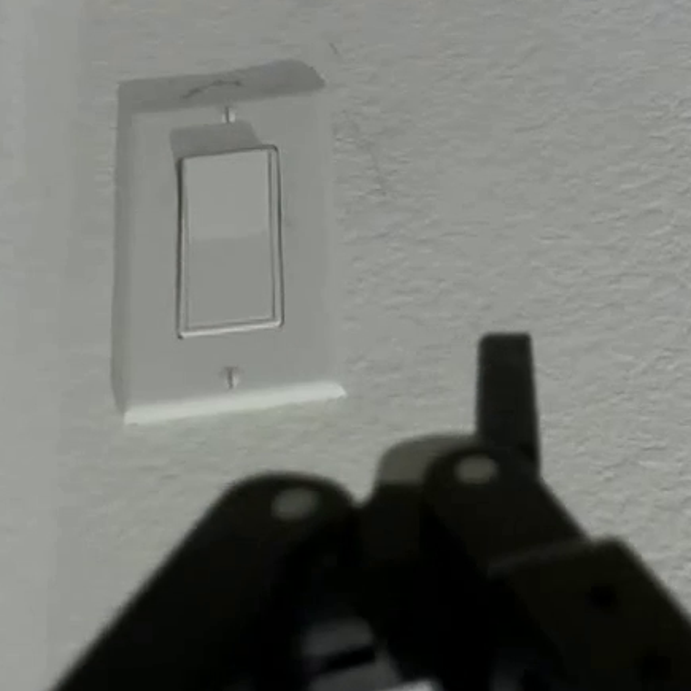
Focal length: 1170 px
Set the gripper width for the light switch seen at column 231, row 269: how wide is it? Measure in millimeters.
I'd estimate 32 mm.
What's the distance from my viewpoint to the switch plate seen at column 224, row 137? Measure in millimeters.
Around 394 mm.
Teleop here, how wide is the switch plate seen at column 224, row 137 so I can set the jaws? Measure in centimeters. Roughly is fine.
Best guess: 7 cm.
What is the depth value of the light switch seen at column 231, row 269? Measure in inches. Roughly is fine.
About 15 in.
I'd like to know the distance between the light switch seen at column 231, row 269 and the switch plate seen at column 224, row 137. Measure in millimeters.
Just about 50 mm.
